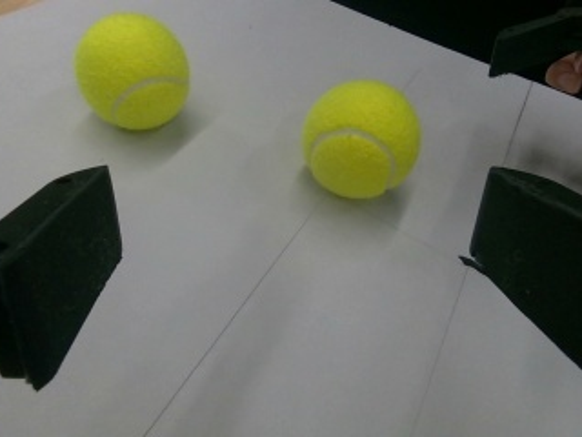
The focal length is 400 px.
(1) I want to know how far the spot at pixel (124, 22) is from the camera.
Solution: 21.0 cm
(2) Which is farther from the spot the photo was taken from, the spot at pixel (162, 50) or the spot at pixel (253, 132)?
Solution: The spot at pixel (253, 132)
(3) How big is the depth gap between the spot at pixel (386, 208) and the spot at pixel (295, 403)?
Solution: 8.1 cm
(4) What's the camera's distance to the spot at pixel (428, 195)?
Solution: 26.4 cm
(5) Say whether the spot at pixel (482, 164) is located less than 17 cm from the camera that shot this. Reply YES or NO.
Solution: NO
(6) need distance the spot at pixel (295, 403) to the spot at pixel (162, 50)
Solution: 19.3 cm
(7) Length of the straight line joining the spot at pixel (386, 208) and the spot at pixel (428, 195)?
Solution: 3.5 cm
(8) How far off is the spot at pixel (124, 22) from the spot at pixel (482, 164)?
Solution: 25.5 cm
